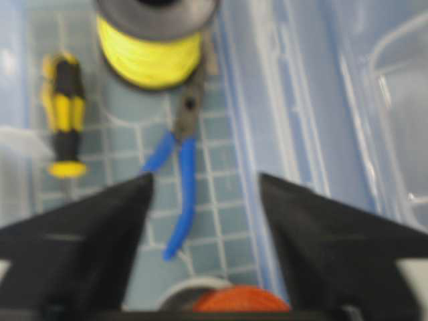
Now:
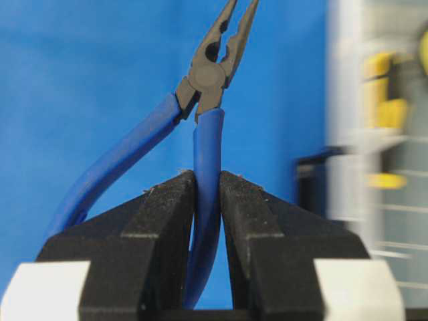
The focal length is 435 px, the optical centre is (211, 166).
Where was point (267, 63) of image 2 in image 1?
out of view
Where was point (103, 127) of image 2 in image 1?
out of view
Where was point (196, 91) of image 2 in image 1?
moved
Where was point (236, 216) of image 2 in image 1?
on the gripper
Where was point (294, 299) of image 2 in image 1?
on the gripper
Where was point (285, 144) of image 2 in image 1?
out of view
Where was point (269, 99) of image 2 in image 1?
out of view
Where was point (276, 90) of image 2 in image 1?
out of view
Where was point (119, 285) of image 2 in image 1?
on the gripper
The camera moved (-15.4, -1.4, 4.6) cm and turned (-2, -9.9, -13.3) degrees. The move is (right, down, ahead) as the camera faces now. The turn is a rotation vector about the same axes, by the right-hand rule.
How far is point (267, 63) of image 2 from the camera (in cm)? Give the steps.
Same point in image 1: out of view, so can't triangulate
Estimated depth ≈ 30.2 cm
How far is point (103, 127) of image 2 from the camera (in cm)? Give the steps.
Same point in image 1: out of view, so can't triangulate
Estimated depth ≈ 29.6 cm
